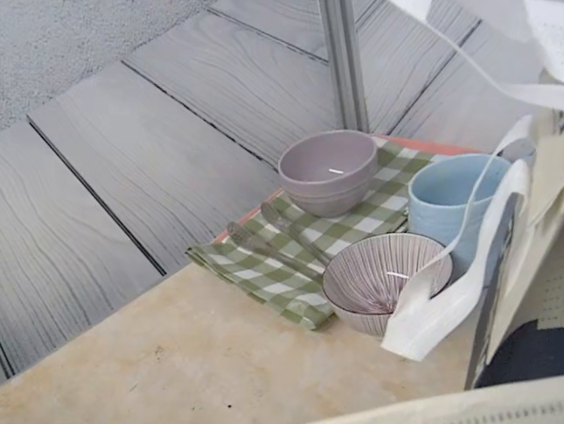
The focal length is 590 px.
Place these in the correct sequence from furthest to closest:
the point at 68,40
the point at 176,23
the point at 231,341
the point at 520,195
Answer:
the point at 176,23, the point at 68,40, the point at 231,341, the point at 520,195

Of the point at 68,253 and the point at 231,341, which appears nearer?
the point at 231,341

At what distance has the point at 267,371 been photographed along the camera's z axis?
1.716 feet

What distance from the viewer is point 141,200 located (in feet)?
2.340

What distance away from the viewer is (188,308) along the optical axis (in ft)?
2.045

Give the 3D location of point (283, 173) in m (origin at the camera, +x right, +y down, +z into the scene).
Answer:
(-0.002, -0.034, 0.695)

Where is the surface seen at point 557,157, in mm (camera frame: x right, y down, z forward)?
(95, -15, 228)

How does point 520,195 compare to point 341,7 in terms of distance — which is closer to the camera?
point 520,195

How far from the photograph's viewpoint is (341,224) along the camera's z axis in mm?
660

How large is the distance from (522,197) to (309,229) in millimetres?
421

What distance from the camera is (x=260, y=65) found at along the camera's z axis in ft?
2.531

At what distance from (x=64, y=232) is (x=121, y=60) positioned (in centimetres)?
18.8

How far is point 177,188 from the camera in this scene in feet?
2.426

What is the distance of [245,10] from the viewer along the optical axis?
2.452 ft

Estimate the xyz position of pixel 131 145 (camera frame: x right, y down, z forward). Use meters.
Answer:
(-0.178, -0.067, 0.692)

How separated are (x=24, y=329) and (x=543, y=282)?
0.585m

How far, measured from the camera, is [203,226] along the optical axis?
0.774 m

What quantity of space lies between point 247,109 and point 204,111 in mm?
61

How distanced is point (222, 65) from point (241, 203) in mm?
164

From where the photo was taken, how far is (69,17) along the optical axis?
633 millimetres

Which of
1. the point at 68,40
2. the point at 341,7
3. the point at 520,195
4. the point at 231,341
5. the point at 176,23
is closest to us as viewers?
the point at 520,195

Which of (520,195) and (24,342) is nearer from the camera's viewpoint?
(520,195)

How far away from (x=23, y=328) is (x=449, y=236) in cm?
47.8
